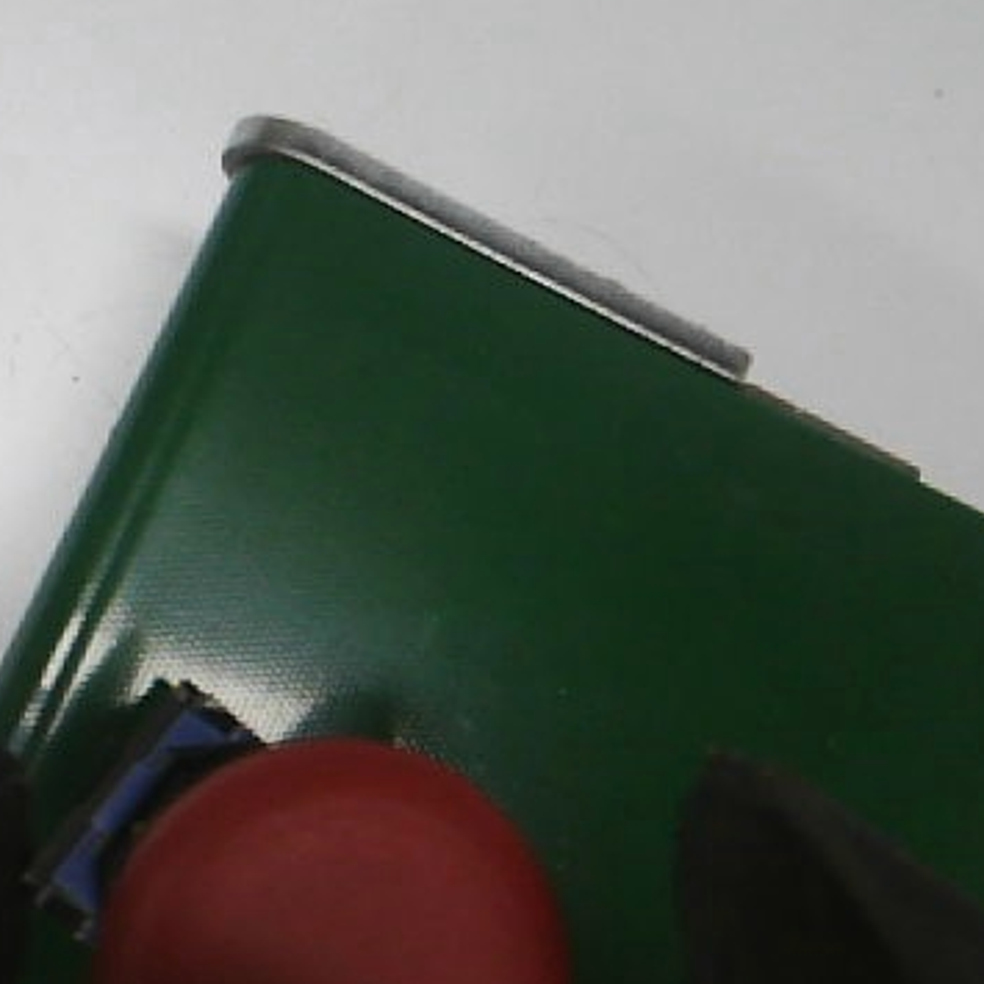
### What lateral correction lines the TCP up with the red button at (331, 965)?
2 millimeters to the left

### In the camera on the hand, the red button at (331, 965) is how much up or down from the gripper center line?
2 millimeters down

